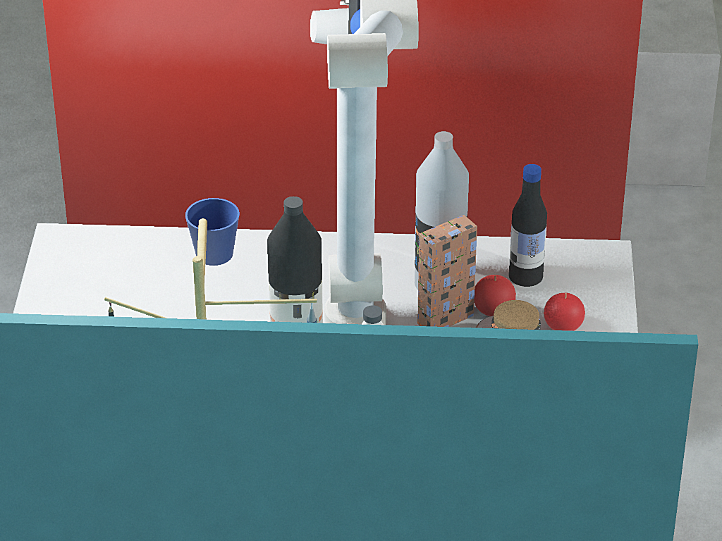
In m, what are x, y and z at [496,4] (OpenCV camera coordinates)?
(0.244, -0.479, 3.900)

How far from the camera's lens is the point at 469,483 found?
306.4cm

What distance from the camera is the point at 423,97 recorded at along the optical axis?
4036 millimetres

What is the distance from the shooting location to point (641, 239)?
5225mm

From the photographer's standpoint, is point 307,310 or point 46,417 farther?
point 307,310

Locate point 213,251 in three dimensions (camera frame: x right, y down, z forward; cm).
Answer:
(-23.3, -3.1, 343.9)

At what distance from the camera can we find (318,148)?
13.522 ft

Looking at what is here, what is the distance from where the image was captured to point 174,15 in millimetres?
3949

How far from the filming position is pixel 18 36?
5.922 metres

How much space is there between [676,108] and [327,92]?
146.0cm

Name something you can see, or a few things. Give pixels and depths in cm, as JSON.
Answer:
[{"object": "bottle", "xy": [295, 265], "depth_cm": 346.0}, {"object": "box", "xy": [447, 273], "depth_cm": 359.6}]

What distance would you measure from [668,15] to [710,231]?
0.535m

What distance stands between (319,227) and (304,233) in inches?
31.29

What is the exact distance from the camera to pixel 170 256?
12.551ft

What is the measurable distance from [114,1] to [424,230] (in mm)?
751

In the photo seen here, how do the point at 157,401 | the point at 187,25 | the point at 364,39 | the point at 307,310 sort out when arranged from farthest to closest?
the point at 187,25, the point at 307,310, the point at 364,39, the point at 157,401

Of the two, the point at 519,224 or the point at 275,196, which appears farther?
the point at 275,196

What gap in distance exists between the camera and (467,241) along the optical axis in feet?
11.749
